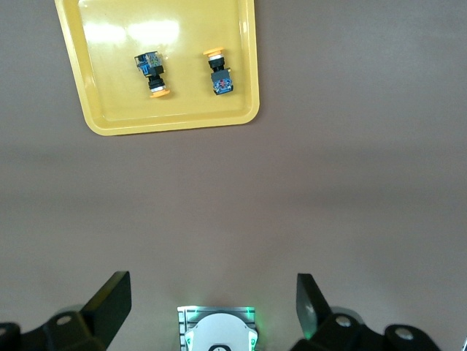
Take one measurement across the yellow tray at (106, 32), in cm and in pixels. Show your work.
True span ≈ 33.2 cm
Edges: (72, 68), (256, 57)
Span in pixels = √((256 − 72)² + (68 − 57)²) = 184 px
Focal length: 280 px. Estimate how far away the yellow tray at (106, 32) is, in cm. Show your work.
Distance from the camera = focal length × true span ÷ span in pixels = 280 × 33.2 ÷ 184 = 50.5 cm
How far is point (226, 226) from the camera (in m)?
0.64
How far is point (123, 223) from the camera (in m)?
0.64
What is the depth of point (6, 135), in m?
0.57
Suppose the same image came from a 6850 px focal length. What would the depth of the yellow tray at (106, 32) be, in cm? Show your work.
Distance from the camera = focal length × true span ÷ span in pixels = 6850 × 33.2 ÷ 184 = 1236.0 cm
